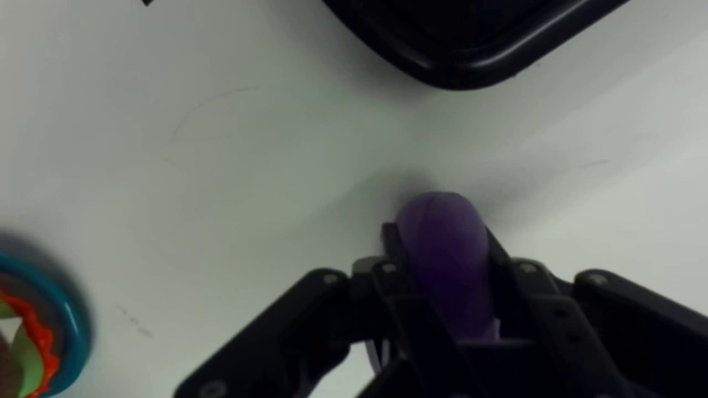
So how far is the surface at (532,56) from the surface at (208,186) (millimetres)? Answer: approximately 154 millimetres
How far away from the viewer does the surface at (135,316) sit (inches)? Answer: approximately 8.9 inches
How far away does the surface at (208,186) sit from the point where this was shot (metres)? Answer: approximately 0.202 metres
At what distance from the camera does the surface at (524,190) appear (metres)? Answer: approximately 0.185 metres
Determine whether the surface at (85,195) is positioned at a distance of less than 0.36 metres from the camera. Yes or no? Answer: yes
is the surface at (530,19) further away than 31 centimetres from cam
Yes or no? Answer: no
